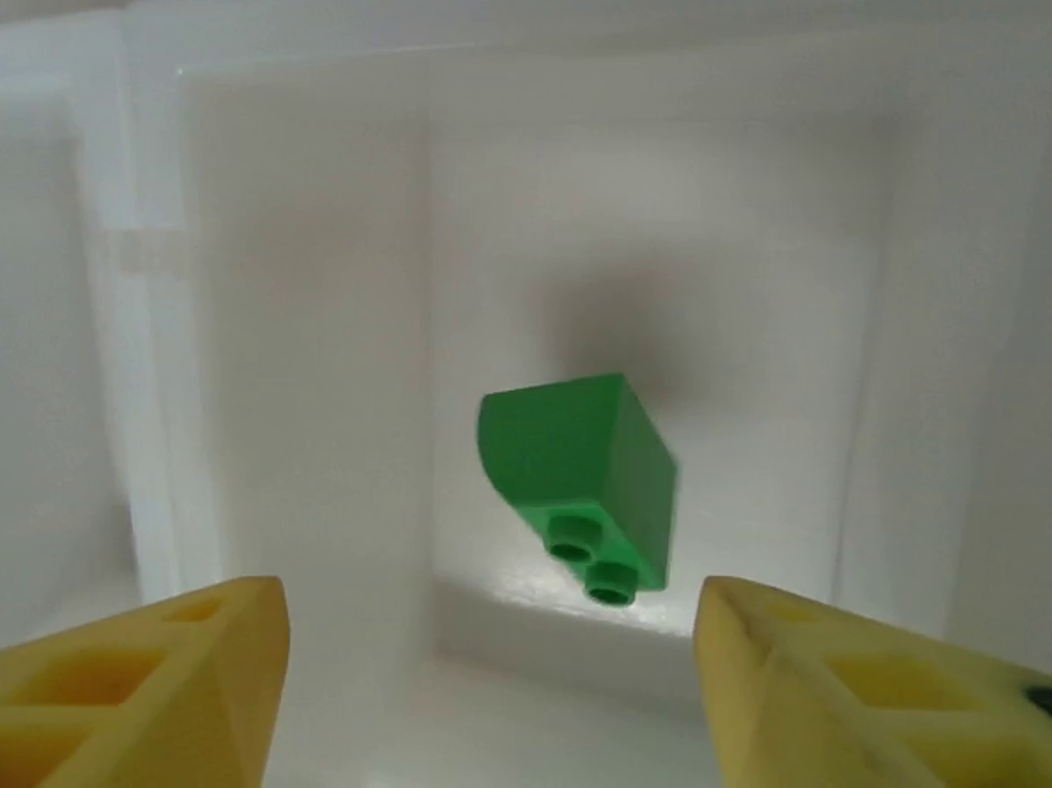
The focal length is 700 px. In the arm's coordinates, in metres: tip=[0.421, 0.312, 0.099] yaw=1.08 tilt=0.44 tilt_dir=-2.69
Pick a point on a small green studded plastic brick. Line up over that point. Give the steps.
Small green studded plastic brick: at (575, 453)
Where the gripper would land: (552, 524)
Offset right in the image: about 0.003 m
Offset up in the image: about 0.012 m
Image right, in the arm's axes = (cos(yaw), sin(yaw)) = (cos(1.08), sin(1.08)) = (0.471, 0.882)
Image up, in the arm's axes = (-sin(yaw), cos(yaw)) = (-0.882, 0.471)
Move = offset right * image right + offset up * image up = 0.003 * (0.471, 0.882) + 0.012 * (-0.882, 0.471) = (-0.009, 0.008) m
Target = tip + move = (0.421, 0.312) + (-0.009, 0.008) = (0.412, 0.320) m
Distance to move = sqrt((-0.009)^2 + 0.008^2) = 0.012 m
Lined up before the move (within 0.02 m)? 0.012 < 0.02, so yes
